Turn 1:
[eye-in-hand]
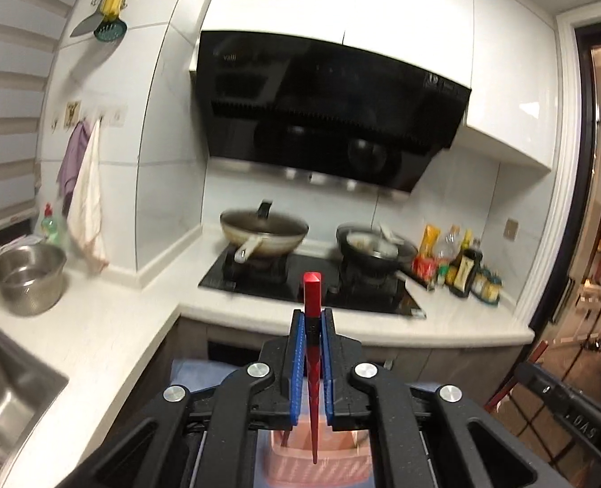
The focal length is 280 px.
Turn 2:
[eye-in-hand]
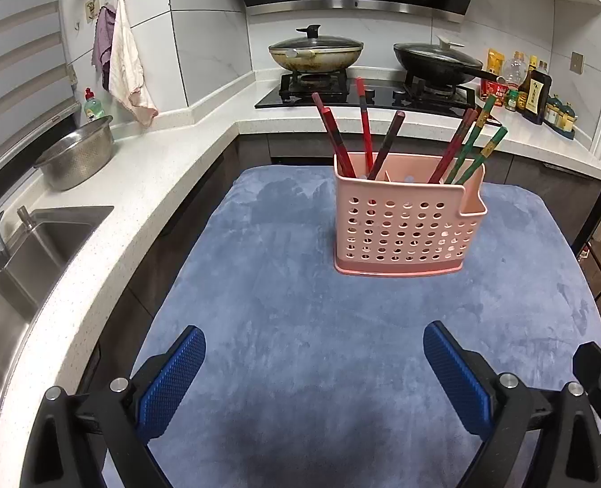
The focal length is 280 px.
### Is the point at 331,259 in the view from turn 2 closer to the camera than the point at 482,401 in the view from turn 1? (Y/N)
Y

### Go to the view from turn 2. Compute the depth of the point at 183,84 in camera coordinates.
0.61m

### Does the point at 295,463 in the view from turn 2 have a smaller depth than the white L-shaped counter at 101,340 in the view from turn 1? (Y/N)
Y

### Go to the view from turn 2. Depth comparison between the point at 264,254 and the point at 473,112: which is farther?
The point at 264,254

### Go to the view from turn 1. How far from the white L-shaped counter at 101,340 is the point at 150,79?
0.64m

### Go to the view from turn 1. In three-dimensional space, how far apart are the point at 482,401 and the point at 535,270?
0.64m

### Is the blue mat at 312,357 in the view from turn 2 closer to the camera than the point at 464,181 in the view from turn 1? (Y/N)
Y

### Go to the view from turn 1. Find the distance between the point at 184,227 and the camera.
1.04m

